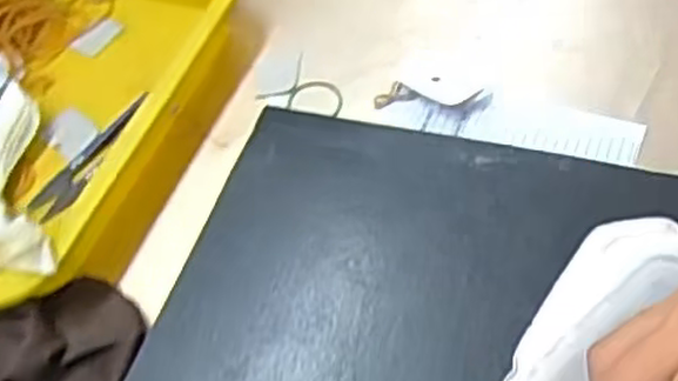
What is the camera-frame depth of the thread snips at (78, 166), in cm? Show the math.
Edge pixels: (29, 212), (146, 95)
Real span parallel to the image plane ≈ 9.9 cm
Span in pixels = sqrt((146 - 29)^2 + (212 - 95)^2) = 165 px
Focal length ≈ 830 px
Depth = focal length * real span / span in pixels = 830 * 9.9 / 165 = 49.8 cm
